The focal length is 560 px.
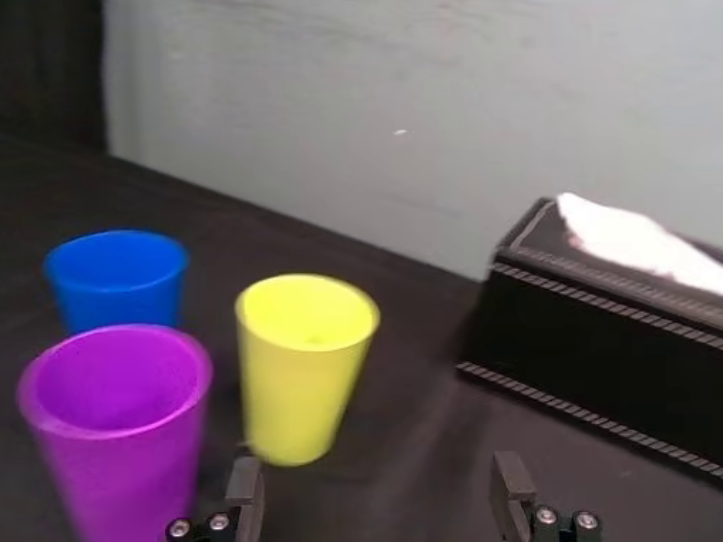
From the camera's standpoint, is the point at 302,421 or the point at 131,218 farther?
the point at 131,218

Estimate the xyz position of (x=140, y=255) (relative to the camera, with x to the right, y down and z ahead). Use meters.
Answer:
(-0.123, -0.009, 0.306)

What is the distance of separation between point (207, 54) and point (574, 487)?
2.643 feet

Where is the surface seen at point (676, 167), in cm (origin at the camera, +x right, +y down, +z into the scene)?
(34.1, -11.2, 62.3)

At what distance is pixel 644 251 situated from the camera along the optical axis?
346 mm

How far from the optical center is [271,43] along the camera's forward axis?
810mm

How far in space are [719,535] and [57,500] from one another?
0.33m

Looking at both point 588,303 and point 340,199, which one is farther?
point 340,199

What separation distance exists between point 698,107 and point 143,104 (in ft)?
2.70

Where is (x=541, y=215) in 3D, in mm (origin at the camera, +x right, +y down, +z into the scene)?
(123, -38, 390)

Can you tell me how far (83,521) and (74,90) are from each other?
0.83m

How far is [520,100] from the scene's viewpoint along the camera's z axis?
676 mm

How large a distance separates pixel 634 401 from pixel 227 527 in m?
0.26

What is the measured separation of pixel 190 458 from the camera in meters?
0.22

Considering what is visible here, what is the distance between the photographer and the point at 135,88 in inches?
37.87

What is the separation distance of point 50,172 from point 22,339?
0.30 m

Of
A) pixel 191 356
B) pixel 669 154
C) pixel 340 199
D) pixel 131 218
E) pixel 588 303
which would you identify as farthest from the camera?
pixel 340 199

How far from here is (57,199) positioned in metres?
0.52

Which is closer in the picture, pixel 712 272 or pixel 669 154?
pixel 712 272

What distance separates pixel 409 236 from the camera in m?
0.81

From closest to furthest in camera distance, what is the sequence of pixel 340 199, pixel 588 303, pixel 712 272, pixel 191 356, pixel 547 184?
pixel 191 356 < pixel 588 303 < pixel 712 272 < pixel 547 184 < pixel 340 199

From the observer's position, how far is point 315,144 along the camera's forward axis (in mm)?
831

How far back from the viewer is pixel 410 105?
743mm
